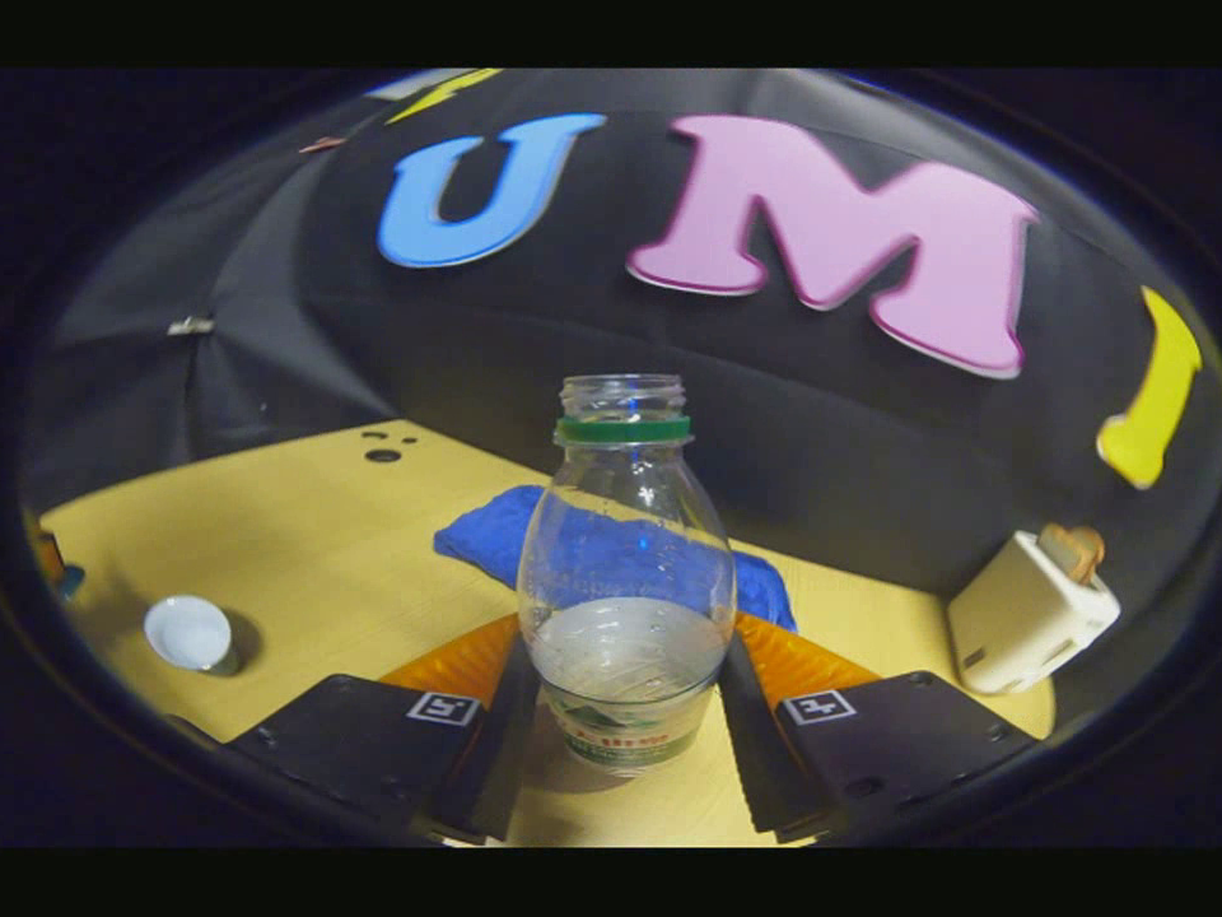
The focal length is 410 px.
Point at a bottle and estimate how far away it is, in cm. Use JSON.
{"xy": [628, 603], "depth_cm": 9.7}
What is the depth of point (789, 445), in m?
0.376
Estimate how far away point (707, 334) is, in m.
0.353
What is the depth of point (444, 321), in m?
0.441
